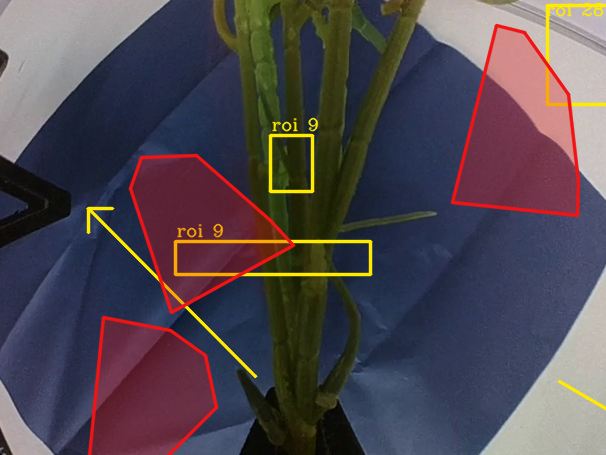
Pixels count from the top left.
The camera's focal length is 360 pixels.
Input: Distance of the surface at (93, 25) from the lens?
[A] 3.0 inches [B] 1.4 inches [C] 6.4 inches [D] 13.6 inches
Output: [D] 13.6 inches
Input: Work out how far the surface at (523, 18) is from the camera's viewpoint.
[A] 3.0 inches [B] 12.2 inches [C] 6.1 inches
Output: [B] 12.2 inches
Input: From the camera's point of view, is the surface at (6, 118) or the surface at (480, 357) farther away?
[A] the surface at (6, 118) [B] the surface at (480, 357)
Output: [A] the surface at (6, 118)
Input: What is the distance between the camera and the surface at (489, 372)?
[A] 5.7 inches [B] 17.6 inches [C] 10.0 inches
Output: [C] 10.0 inches
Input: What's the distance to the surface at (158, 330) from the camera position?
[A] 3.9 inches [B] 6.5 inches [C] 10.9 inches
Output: [C] 10.9 inches
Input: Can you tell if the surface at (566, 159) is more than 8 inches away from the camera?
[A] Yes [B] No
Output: [A] Yes
